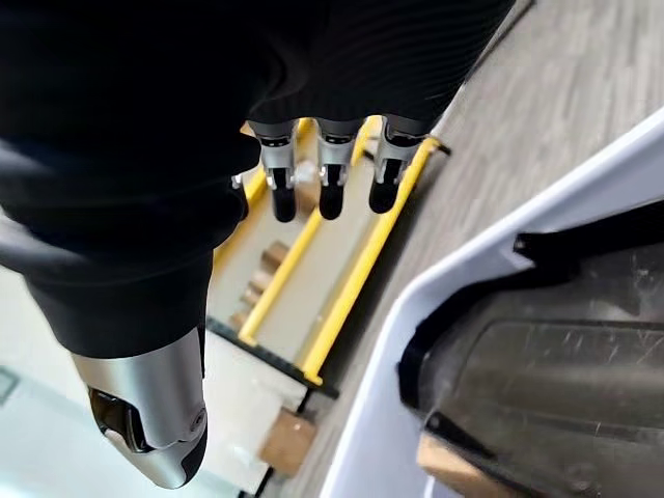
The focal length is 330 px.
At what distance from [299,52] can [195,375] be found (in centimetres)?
7.9

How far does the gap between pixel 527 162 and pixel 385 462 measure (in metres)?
1.03

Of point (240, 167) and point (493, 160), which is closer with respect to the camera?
point (240, 167)

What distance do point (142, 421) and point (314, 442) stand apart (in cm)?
130.6

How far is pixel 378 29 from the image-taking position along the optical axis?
6.3cm

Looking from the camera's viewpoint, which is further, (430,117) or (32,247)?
(430,117)

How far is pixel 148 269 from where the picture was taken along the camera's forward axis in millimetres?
60

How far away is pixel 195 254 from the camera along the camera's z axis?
6.5 cm

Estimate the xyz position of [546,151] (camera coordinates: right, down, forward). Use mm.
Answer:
(658, -326, 942)

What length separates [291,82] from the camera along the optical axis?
6.7 centimetres

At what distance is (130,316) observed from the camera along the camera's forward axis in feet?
0.22

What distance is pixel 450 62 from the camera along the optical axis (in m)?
0.07

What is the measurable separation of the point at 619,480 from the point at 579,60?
1327mm

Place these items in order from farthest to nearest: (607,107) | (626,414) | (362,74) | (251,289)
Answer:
(251,289) > (607,107) > (626,414) > (362,74)

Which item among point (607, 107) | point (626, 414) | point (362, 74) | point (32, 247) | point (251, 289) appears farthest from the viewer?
point (251, 289)

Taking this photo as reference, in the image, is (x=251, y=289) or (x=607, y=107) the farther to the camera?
(x=251, y=289)

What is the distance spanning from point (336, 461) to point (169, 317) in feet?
0.85

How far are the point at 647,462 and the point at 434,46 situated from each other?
204 mm

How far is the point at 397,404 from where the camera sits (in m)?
0.29

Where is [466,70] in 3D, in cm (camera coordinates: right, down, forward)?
(3.6, -4.6, 7.8)

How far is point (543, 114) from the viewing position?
3.402 feet

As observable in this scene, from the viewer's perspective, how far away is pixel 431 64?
0.240 feet

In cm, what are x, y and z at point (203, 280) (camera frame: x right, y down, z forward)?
(-2.6, 0.3, 7.6)
